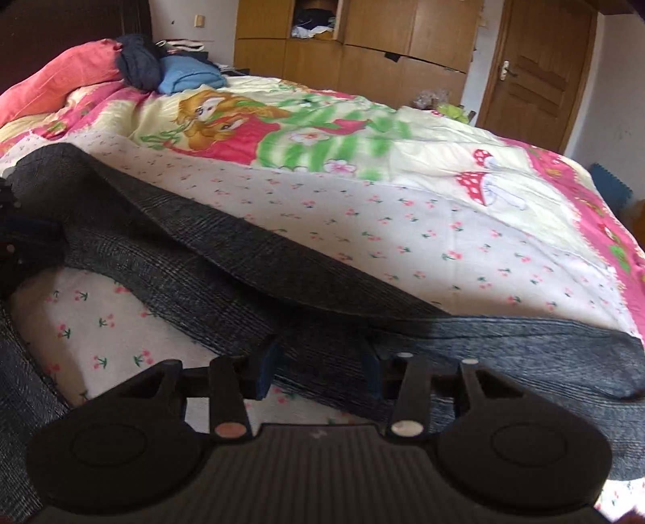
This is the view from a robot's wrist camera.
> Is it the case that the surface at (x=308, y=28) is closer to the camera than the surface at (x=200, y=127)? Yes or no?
No
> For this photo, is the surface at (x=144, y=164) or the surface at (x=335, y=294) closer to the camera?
The surface at (x=335, y=294), it seems.
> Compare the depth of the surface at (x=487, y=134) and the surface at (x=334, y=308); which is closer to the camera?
The surface at (x=334, y=308), it seems.
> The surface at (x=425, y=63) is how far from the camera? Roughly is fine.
It's roughly 149 centimeters from the lens.
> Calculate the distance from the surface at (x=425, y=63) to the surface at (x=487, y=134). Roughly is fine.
They're about 119 centimeters apart.
